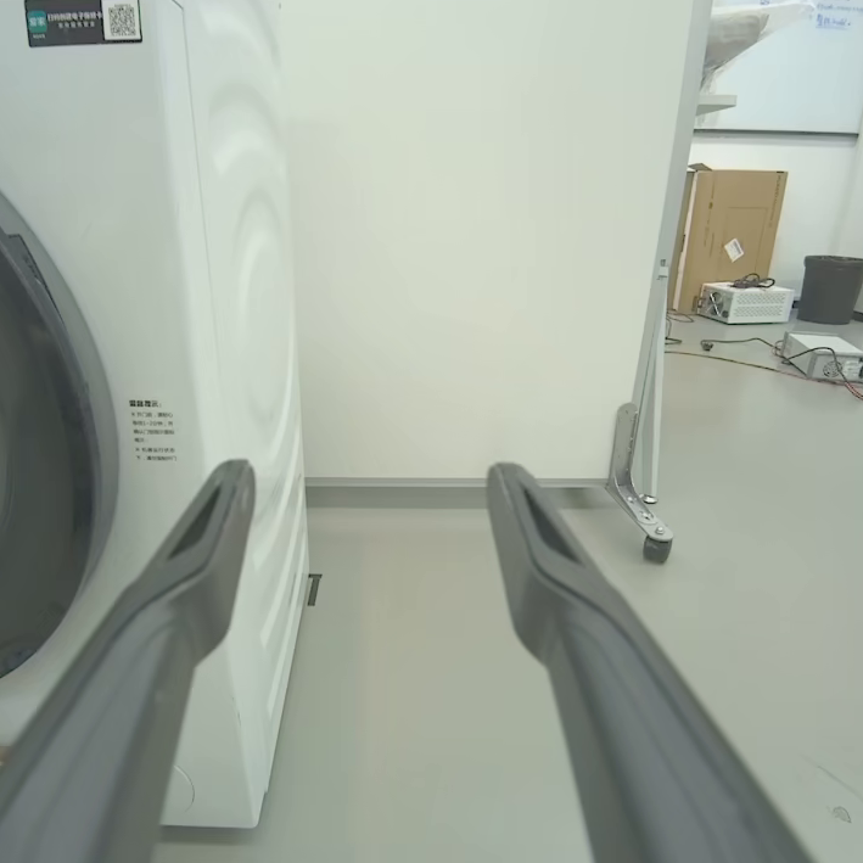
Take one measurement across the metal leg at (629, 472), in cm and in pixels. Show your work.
True span ≈ 24.7 cm
Edge pixels: (616, 422), (653, 560)
Apparent span = √((653 - 616)² + (560 - 422)²) = 143 px
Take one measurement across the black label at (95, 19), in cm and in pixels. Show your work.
True span ≈ 5.8 cm
Edge pixels: (25, 23), (141, 17)
Apparent span = √((141 - 25)² + (23 - 17)²) = 116 px
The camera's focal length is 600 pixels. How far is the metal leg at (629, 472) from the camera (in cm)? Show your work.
Depth = focal length × true span / apparent span = 600 × 24.7 / 143 = 103.6 cm
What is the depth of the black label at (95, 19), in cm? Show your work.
Depth = focal length × true span / apparent span = 600 × 5.8 / 116 = 30.0 cm
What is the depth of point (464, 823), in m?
0.589
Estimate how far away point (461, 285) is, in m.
0.962
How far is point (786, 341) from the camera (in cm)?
198.0
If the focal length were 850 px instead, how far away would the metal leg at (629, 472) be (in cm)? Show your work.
Depth = focal length × true span / apparent span = 850 × 24.7 / 143 = 146.8 cm
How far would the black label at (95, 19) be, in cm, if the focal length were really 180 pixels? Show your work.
Depth = focal length × true span / apparent span = 180 × 5.8 / 116 = 9.0 cm
